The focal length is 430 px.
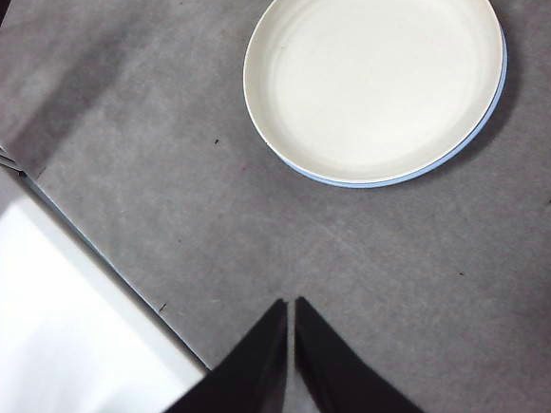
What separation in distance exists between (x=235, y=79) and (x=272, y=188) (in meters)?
0.124

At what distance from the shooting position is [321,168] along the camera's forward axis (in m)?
0.346

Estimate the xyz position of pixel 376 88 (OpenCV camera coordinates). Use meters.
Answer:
(0.085, -0.099, 0.359)

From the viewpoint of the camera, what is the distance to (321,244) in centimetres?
34.3

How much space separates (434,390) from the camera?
0.286 m

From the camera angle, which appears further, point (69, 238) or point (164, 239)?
point (69, 238)

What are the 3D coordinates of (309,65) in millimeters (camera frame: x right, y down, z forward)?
(31, -127, 387)

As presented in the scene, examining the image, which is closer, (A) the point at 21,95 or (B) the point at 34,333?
(B) the point at 34,333

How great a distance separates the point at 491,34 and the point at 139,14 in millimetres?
370

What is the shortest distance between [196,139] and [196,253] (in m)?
0.112

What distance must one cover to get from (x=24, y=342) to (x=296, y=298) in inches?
10.53

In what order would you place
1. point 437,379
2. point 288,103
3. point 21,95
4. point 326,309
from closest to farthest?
point 437,379, point 326,309, point 288,103, point 21,95

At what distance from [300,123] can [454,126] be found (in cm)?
12.5

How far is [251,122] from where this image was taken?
0.401m

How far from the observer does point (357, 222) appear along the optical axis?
13.29 inches

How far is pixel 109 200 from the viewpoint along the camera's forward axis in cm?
42.9

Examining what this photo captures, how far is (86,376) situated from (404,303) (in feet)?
0.901

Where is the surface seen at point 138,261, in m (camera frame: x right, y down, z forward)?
(-0.125, 0.050, 0.396)

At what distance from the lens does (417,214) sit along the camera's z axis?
0.322 metres

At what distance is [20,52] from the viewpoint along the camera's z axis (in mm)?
545

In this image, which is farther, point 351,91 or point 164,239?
point 164,239

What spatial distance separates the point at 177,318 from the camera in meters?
0.366

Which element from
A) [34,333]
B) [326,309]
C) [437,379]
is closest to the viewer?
[437,379]
